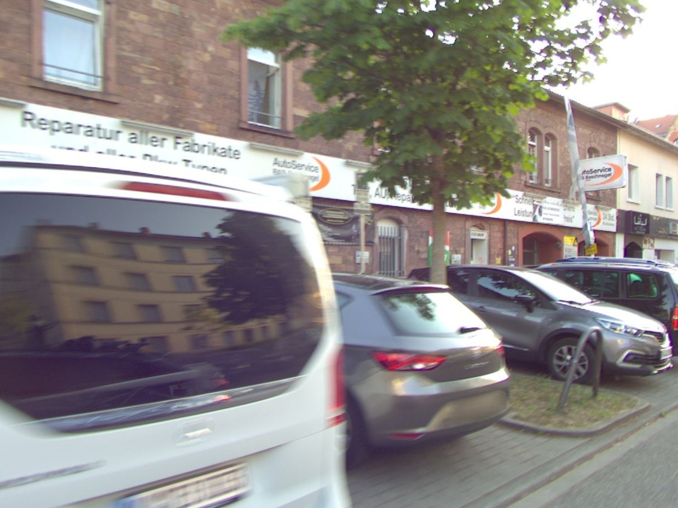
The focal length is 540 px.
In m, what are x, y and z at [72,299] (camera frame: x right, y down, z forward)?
(-0.78, 0.13, 1.50)

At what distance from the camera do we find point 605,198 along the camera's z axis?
83.7 ft

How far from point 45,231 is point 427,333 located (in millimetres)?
3744

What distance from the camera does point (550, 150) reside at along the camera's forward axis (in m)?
22.9

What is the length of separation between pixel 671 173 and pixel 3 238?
3543cm

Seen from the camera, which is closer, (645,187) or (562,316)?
(562,316)

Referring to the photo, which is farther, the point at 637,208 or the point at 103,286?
the point at 637,208

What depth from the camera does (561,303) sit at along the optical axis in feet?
28.6

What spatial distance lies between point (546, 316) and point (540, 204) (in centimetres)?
1396

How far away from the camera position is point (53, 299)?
4.80 feet

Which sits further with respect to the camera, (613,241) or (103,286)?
(613,241)

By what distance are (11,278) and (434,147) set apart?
5.47 metres

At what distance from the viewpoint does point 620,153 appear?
73.7ft

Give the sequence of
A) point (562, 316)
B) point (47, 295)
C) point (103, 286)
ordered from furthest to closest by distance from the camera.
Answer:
1. point (562, 316)
2. point (103, 286)
3. point (47, 295)

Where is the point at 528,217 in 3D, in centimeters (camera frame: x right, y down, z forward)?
(666, -125, 2064)

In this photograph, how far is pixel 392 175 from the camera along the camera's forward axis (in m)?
7.02

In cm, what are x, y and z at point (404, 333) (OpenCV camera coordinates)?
(55, 66, 478)

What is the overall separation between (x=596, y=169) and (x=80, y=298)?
24350 millimetres

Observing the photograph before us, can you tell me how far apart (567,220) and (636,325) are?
15.8 meters

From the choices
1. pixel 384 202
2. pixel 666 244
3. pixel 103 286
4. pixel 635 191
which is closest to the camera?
pixel 103 286

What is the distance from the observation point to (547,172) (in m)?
22.0

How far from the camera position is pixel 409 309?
4.73 meters

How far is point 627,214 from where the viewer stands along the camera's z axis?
26761 mm
